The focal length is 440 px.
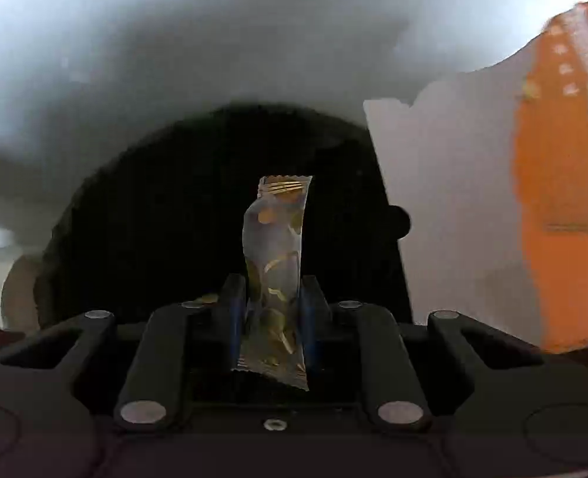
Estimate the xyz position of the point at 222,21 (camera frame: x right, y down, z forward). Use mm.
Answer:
(-39, -120, 220)

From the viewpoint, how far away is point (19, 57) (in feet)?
0.685

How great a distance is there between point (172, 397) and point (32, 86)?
10.17 inches

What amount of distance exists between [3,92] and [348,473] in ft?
0.980

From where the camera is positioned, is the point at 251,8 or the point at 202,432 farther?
the point at 251,8

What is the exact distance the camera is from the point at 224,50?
243 millimetres

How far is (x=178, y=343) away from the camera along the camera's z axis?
8.3 centimetres

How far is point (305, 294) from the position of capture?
121 millimetres

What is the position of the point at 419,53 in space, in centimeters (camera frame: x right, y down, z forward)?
(8.6, -12.2, 26.9)

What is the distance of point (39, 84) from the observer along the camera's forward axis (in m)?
0.238

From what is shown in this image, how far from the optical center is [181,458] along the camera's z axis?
5.3cm

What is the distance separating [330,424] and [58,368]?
0.156 ft

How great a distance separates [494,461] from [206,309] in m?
0.072

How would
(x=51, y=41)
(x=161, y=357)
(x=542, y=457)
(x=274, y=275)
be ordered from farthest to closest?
(x=51, y=41) → (x=274, y=275) → (x=161, y=357) → (x=542, y=457)

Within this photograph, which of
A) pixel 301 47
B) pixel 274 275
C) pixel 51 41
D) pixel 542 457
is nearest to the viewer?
pixel 542 457

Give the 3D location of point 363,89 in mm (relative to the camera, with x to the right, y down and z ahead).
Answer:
(51, -107, 303)

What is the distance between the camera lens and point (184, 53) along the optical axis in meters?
0.240

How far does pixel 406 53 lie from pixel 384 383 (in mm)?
252

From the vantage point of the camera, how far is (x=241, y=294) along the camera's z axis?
0.412 feet

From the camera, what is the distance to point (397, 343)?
8.6 centimetres

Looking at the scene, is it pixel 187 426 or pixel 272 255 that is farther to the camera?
pixel 272 255
